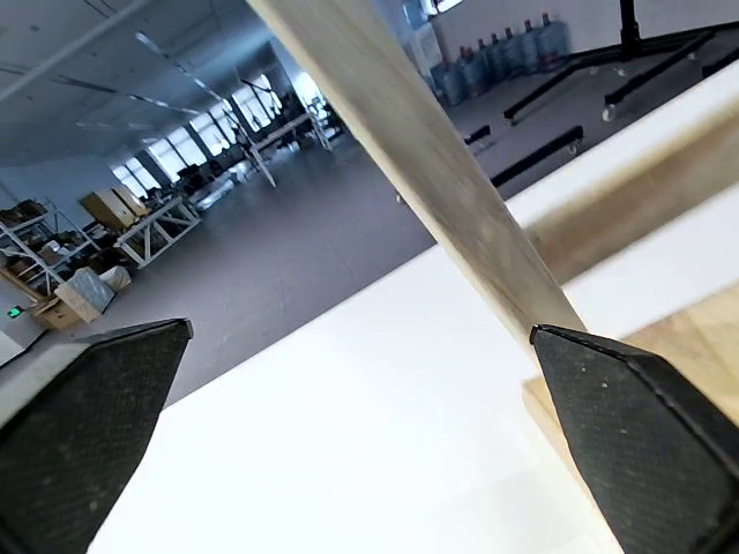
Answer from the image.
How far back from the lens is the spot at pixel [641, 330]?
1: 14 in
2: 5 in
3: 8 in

3

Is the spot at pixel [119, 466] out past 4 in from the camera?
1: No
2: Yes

1

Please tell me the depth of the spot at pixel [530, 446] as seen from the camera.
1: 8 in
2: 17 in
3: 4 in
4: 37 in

1

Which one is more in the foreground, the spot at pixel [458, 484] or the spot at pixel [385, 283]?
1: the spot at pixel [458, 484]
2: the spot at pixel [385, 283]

1

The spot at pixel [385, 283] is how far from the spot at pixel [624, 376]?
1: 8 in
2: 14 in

2

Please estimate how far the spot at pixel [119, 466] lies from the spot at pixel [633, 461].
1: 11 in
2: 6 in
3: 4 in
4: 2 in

3

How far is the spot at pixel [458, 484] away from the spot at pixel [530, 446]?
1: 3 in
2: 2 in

2

